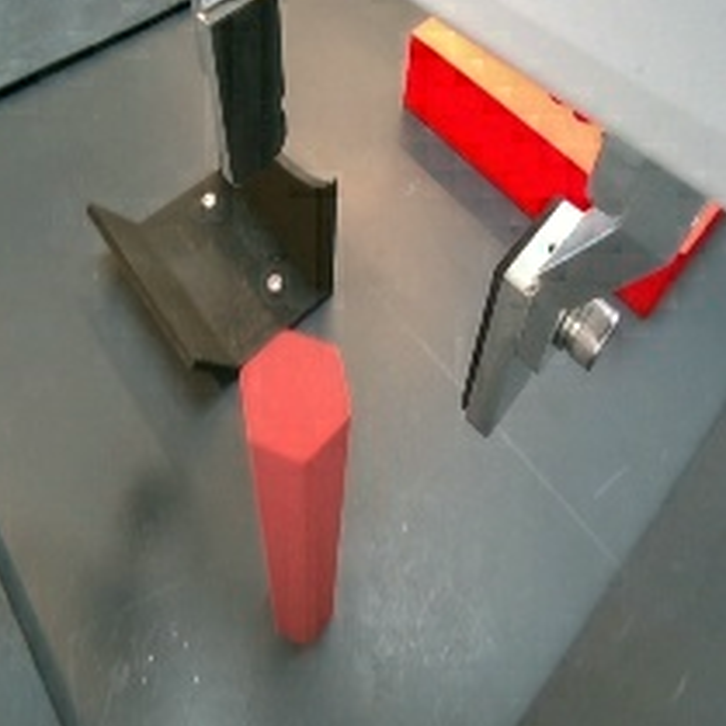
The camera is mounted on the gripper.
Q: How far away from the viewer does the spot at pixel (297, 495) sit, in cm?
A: approx. 15.6 centimeters
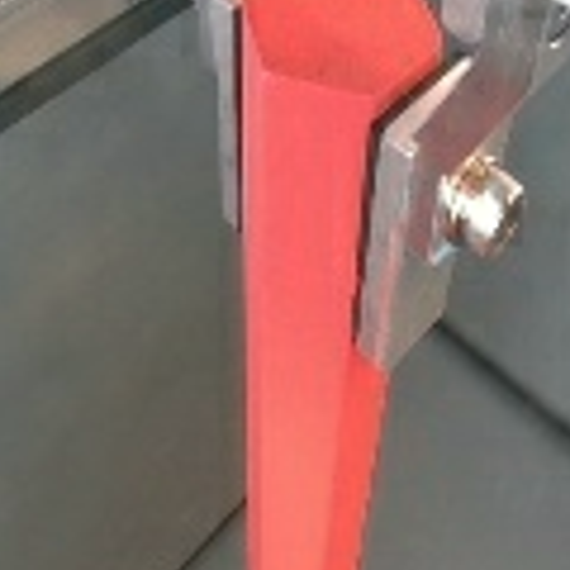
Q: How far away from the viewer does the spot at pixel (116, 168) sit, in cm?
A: approx. 42.6 centimeters
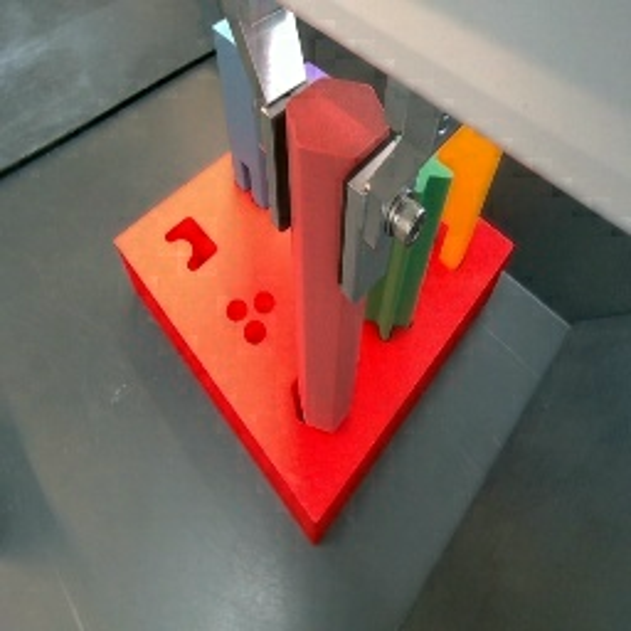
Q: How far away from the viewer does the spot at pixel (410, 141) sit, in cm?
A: approx. 10.4 centimeters
